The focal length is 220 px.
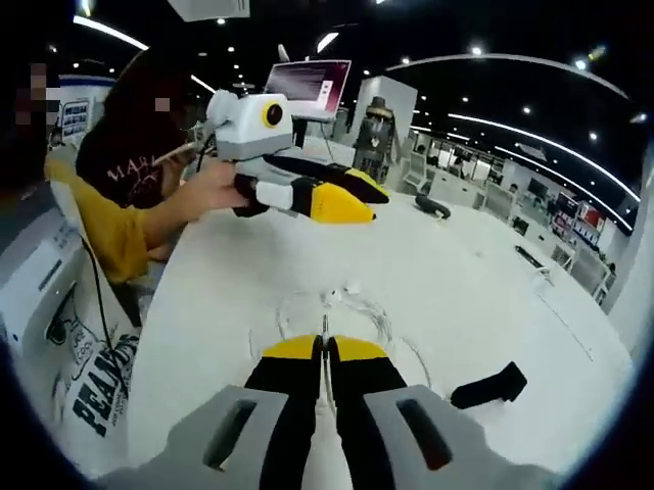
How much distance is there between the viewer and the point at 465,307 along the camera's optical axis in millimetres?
210

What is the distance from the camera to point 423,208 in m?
0.549

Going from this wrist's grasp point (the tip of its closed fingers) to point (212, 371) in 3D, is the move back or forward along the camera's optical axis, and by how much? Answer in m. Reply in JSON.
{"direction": "back", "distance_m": 0.023}

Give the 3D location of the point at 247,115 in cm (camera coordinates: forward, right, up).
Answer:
(16.2, -7.1, 11.6)

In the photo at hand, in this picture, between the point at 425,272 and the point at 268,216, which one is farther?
the point at 268,216

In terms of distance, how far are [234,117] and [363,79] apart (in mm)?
5761

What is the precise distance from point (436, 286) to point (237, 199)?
0.265 m

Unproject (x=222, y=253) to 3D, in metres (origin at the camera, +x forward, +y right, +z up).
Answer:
(0.215, -0.112, -0.011)

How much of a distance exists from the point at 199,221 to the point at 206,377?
0.228 meters

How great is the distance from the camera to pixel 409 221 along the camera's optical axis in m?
0.443

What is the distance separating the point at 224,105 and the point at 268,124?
0.051 meters

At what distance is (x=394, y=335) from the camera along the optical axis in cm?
16.3

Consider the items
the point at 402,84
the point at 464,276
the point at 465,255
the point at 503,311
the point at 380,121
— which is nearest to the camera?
the point at 503,311

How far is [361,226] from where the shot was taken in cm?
35.6

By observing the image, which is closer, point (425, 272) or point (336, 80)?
point (425, 272)

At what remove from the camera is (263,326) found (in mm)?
149

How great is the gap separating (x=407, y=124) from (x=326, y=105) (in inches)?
171.84

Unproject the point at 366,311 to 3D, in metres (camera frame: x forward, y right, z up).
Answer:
(0.184, 0.036, -0.061)

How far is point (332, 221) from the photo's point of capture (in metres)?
0.169

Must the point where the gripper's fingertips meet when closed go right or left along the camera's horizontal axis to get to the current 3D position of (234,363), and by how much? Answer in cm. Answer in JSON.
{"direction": "left", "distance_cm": 7.0}

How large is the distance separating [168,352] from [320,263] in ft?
0.577

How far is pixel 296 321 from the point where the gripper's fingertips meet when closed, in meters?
0.048

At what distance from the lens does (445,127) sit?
4.486m

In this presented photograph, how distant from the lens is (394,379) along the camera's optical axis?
0.219 feet

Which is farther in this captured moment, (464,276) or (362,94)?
(362,94)

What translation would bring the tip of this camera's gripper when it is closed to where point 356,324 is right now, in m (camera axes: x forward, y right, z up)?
(0.041, 0.014, -0.012)

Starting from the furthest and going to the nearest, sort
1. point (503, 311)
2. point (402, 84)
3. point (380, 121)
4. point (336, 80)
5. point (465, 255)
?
point (402, 84), point (336, 80), point (380, 121), point (465, 255), point (503, 311)
